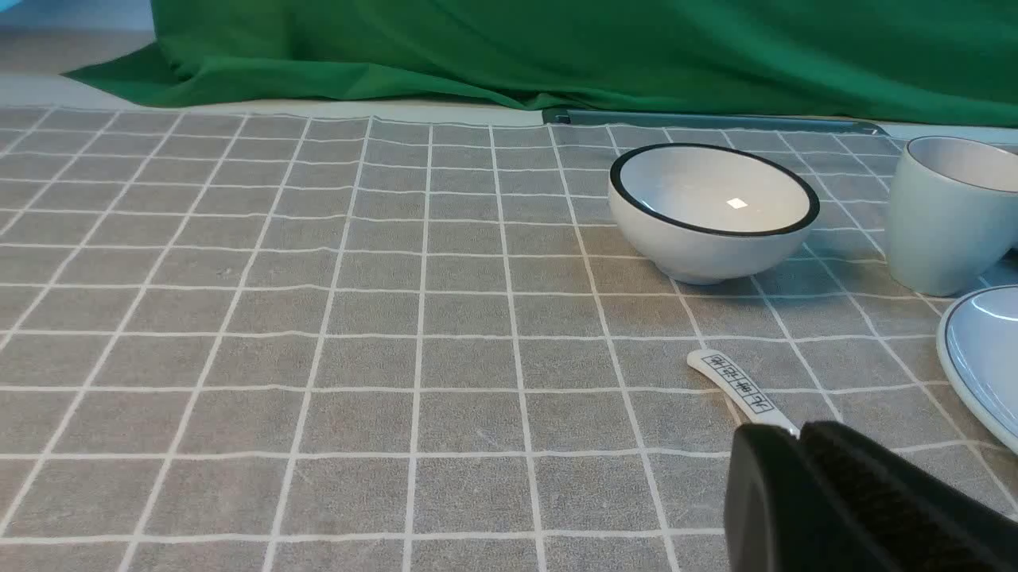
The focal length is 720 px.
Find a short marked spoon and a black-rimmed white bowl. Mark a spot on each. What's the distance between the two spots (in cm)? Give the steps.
Short marked spoon: pixel (736, 386), depth: about 32.4 cm
Black-rimmed white bowl: pixel (707, 210), depth: about 43.0 cm
Gap in the image plane: about 9.3 cm
Depth gap = 43.0 - 32.4 = 10.6 cm
Distance = sqrt(gap in the image plane^2 + depth gap^2) = sqrt(9.3^2 + 10.6^2) = 14.1 cm
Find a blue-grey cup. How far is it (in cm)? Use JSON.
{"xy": [946, 214], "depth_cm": 37.9}
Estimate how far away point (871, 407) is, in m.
0.33
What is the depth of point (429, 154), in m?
0.53
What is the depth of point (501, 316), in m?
0.37
